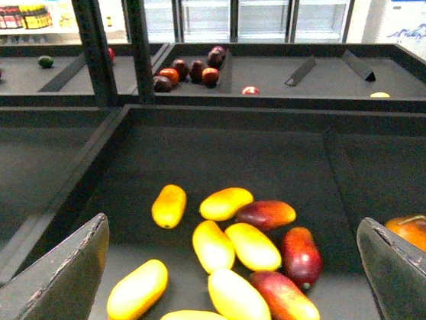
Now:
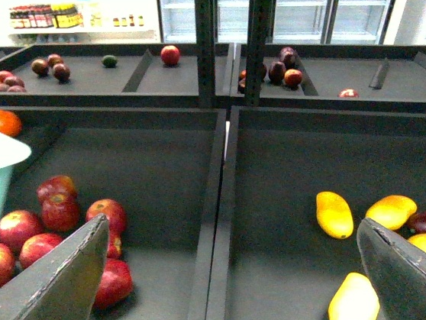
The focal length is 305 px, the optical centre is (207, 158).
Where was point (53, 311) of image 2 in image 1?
on the gripper
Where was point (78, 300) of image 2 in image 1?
on the gripper
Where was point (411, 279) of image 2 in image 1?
on the gripper
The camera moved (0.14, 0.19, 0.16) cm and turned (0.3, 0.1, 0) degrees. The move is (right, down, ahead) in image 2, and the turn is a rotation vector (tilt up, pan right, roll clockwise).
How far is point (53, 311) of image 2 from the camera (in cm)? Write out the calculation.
Same point in image 1: it moves with the camera, so can't triangulate
Depth by eye ≈ 7.1 cm
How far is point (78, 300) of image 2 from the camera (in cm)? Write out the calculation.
Same point in image 1: it moves with the camera, so can't triangulate
Depth by eye ≈ 8.1 cm
